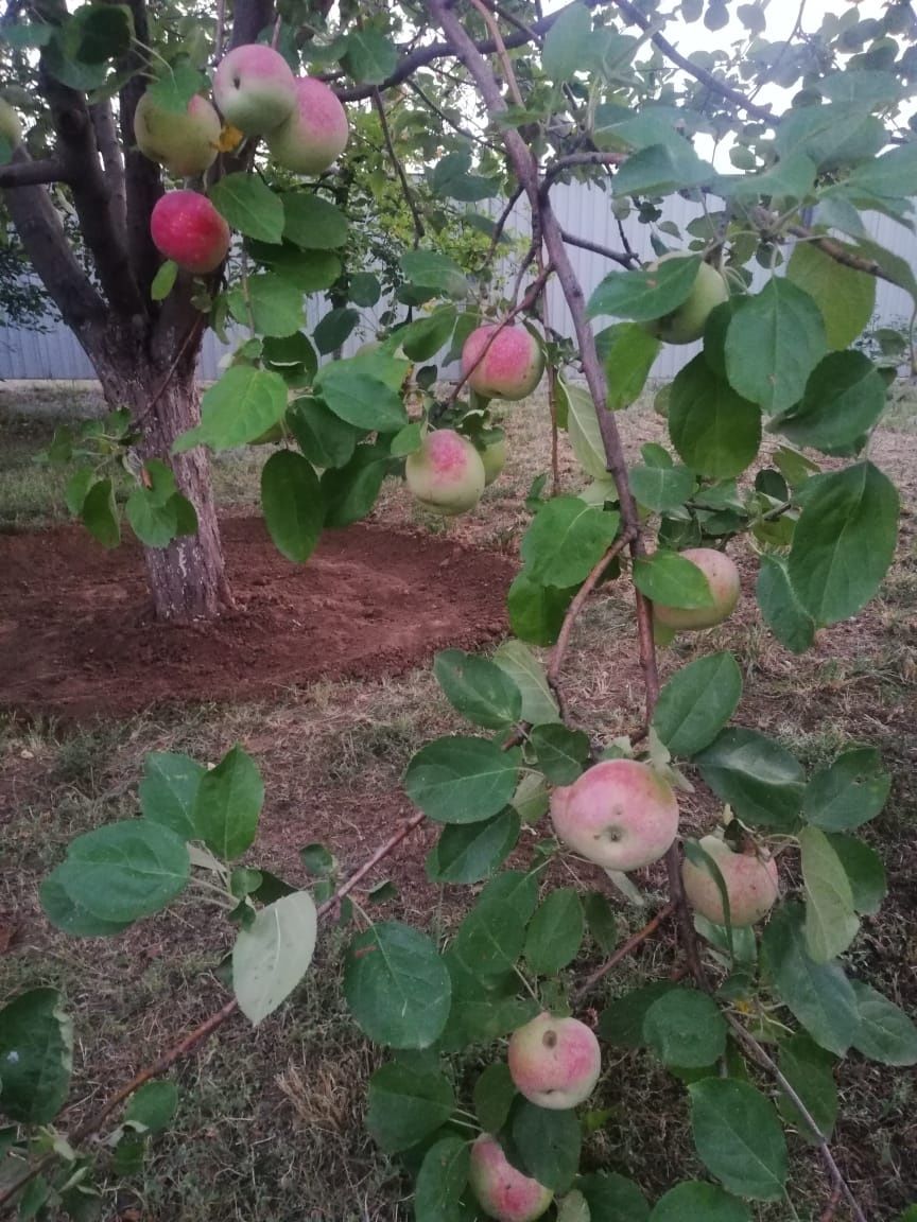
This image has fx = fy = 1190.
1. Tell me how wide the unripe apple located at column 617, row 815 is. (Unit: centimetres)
6.8 centimetres wide.
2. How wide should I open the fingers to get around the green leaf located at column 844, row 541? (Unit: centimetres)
It measures about 5.4 centimetres.
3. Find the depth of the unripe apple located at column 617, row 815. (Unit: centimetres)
Close to 63.3 centimetres.
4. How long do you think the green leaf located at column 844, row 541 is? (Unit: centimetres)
It measures roughly 8.9 centimetres.
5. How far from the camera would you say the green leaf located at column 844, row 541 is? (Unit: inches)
I'd say 24.9 inches.
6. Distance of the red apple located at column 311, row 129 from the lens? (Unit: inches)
Approximately 32.5 inches.
